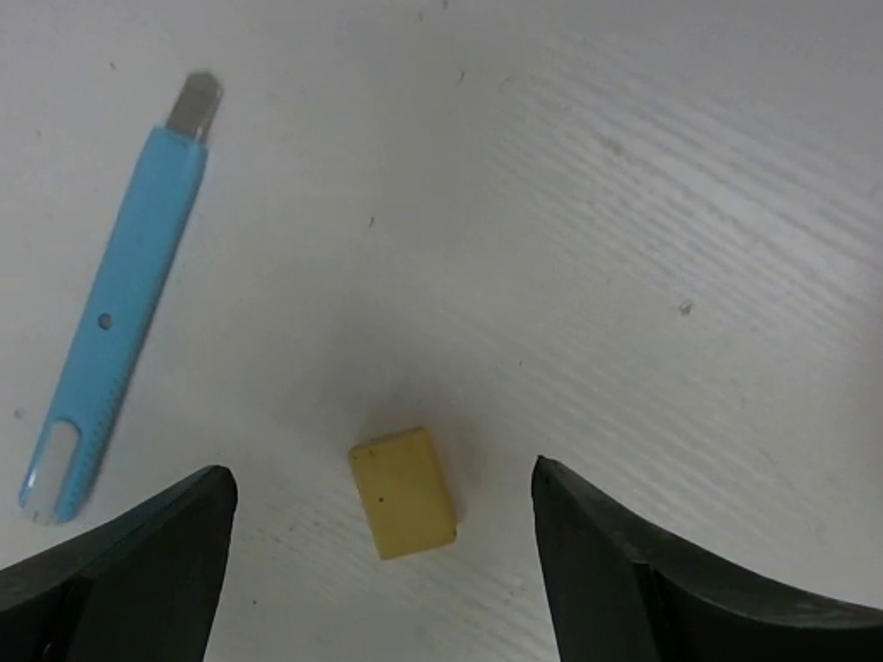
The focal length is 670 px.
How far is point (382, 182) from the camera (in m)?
0.18
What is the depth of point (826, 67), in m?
0.16
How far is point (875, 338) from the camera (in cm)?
16.8
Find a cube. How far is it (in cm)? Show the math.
Position in the image: (403, 493)
Opposite edges: (387, 434), (421, 550)
Span in pixels = sqrt((421 - 387)^2 + (550 - 434)^2) = 121 px
True span ≈ 3.3 cm
Depth = focal length * true span / span in pixels = 670 * 3.3 / 121 = 18.3 cm
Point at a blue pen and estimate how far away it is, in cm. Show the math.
Position in the image: (114, 345)
Opposite edges: (44, 522), (203, 72)
Span in pixels = sqrt((203 - 44)^2 + (522 - 72)^2) = 477 px
True span ≈ 14.2 cm
Depth = focal length * true span / span in pixels = 670 * 14.2 / 477 = 19.9 cm
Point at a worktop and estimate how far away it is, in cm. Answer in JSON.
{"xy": [742, 184], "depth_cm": 16.8}
